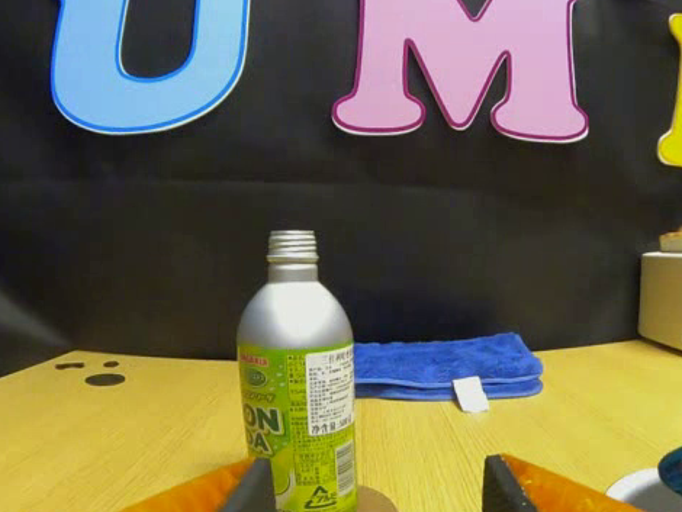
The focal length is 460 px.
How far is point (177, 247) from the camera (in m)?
0.525
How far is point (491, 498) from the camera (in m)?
0.120
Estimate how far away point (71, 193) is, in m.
0.485
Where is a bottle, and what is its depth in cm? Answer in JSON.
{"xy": [293, 324], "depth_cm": 21.4}
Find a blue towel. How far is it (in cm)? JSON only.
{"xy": [402, 370], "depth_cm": 53.0}
